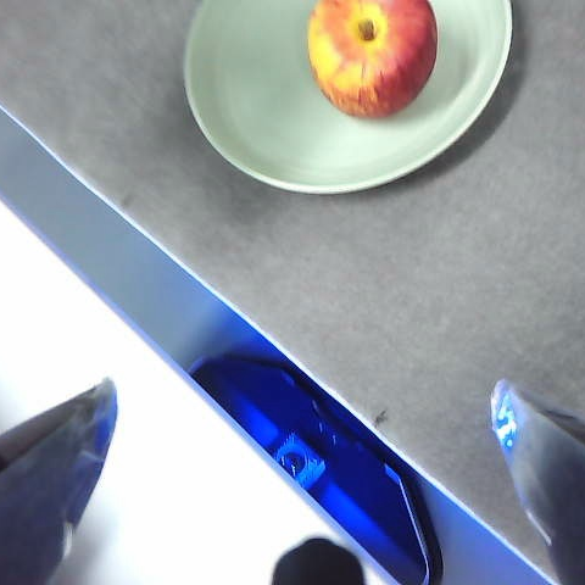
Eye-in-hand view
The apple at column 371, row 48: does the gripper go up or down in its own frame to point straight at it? up
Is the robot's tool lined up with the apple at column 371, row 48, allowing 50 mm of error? nope
